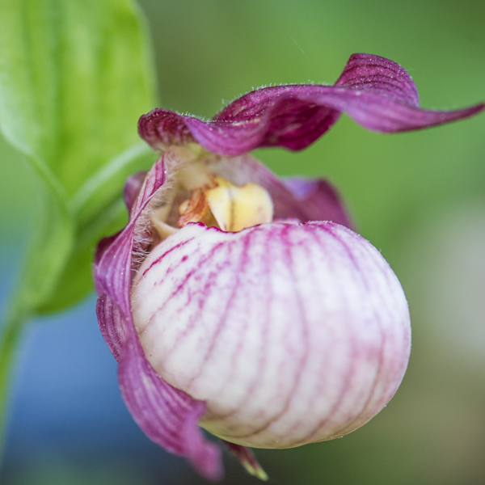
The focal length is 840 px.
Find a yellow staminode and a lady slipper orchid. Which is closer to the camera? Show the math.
Yellow staminode: at (239, 205), depth ≈ 13.4 cm
Lady slipper orchid: at (256, 277), depth ≈ 10.7 cm
Comparison: 10.7 < 13.4
Closer to the camera: lady slipper orchid
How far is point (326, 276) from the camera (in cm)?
10.8
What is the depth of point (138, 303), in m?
0.116
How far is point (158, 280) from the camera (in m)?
0.115
